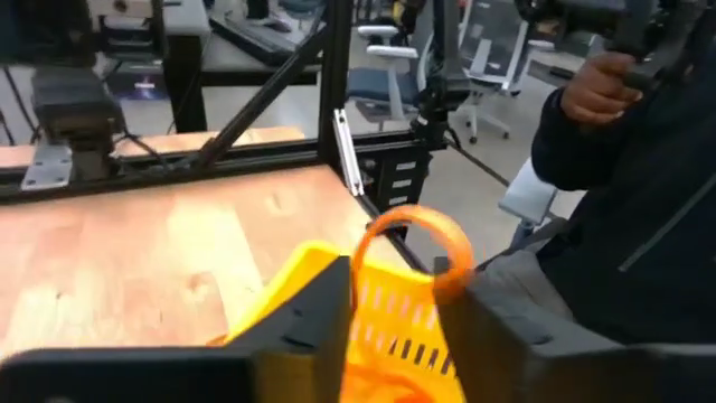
- Is the spot at pixel column 35, row 275 nearer than 32 inches to the camera or not?
- Yes
- Q: distance between the spot at pixel column 53, row 316 and the spot at pixel column 241, row 219?
- Roughly 8.9 inches
- Looking at this photo, what's the depth of the spot at pixel column 53, row 316?
- Roughly 14.0 inches
- Which is more close to camera, the spot at pixel column 6, row 194 or the spot at pixel column 197, row 73?
- The spot at pixel column 6, row 194
- Along the viewing direction, how far away is the spot at pixel column 241, row 219?
- Roughly 20.2 inches
